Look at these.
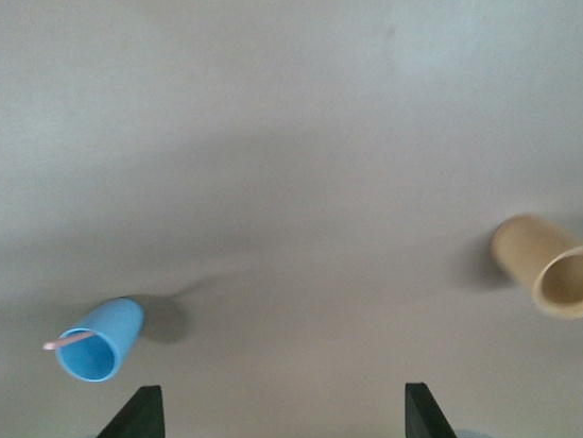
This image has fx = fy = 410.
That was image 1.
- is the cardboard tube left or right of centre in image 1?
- right
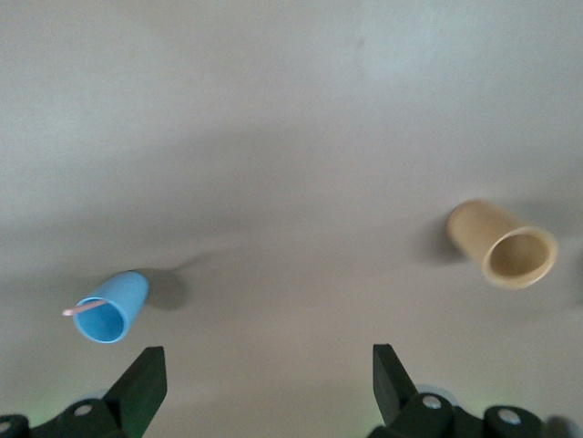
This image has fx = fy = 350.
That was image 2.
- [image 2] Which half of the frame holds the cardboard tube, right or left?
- right
